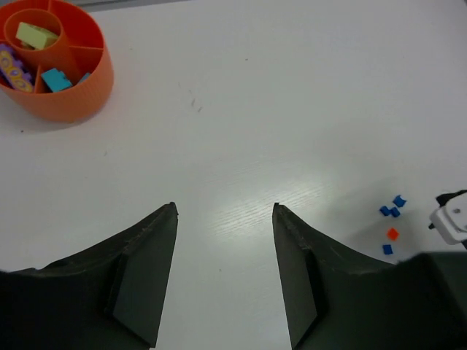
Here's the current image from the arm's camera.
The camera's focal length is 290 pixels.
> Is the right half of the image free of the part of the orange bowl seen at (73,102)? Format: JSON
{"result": "yes"}
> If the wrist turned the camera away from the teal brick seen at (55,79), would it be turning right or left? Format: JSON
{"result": "right"}
